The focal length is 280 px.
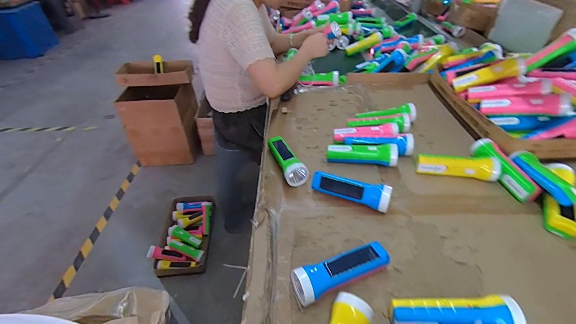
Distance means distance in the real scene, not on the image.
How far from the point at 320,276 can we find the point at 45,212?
1517mm

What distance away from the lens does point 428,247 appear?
50.2 cm

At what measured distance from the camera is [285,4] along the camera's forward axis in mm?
1369

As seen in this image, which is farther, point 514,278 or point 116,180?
point 116,180

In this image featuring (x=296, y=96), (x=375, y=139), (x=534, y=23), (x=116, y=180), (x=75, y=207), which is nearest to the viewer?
(x=375, y=139)

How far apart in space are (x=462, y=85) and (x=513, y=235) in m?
0.429

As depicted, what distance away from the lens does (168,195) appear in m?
1.505

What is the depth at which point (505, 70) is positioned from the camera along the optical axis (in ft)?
2.362

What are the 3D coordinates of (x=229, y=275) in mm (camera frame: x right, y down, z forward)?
(-260, 499, 1226)

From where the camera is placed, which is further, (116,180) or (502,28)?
(116,180)

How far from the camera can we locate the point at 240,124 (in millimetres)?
1062

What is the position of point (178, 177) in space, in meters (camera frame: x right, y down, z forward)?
(-0.651, 0.092, 1.659)

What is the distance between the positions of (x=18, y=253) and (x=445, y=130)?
6.128 ft

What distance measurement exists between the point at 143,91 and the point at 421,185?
1.410 meters

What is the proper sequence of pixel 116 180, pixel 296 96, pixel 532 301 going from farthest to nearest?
pixel 116 180 > pixel 296 96 > pixel 532 301

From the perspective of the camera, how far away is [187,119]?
5.249ft

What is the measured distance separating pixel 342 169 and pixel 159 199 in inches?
46.43

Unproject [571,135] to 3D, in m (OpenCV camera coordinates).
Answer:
(0.599, -0.057, 0.588)

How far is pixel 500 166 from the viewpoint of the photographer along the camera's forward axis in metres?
0.590

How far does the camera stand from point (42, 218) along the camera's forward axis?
4.400 ft

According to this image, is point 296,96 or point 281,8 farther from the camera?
point 281,8

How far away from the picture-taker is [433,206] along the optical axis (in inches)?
22.25

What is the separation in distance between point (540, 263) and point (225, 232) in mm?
1127
